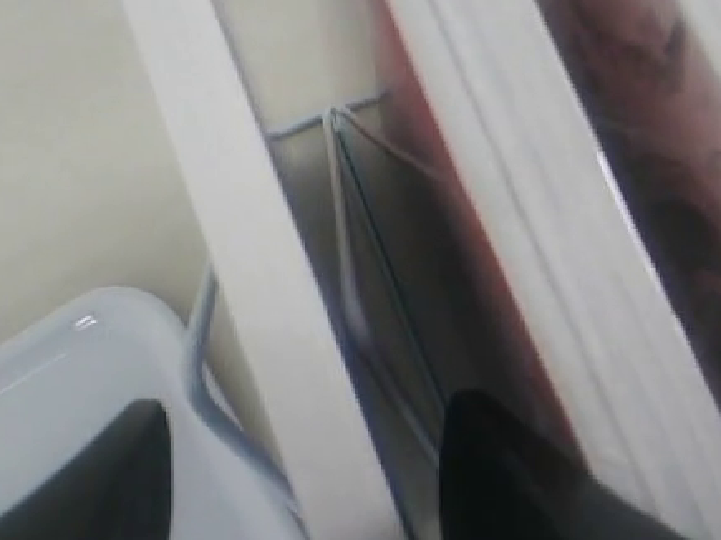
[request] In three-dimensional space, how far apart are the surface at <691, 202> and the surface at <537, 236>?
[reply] 2.8 cm
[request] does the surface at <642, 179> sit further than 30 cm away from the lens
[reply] no
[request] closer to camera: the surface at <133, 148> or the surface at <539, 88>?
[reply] the surface at <539, 88>
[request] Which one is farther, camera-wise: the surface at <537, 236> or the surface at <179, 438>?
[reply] the surface at <179, 438>
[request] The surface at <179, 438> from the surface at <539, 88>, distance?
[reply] 24.3 cm
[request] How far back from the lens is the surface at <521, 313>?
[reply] 9.7 cm
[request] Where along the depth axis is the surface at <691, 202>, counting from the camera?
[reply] 11.3 cm
